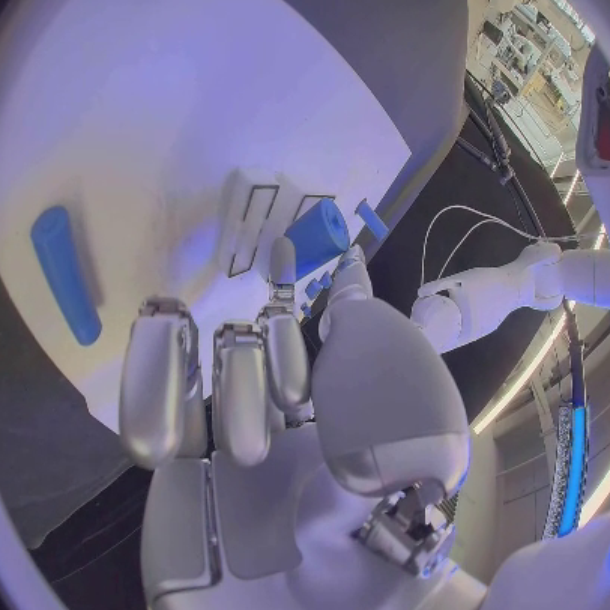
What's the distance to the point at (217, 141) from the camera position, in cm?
around 7.0cm

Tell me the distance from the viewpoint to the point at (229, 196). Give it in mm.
around 96mm

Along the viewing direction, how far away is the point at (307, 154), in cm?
around 11.4cm

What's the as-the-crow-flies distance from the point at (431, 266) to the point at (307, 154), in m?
around 0.672m

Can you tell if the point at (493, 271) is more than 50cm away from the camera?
nope

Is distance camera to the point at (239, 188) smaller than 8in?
yep

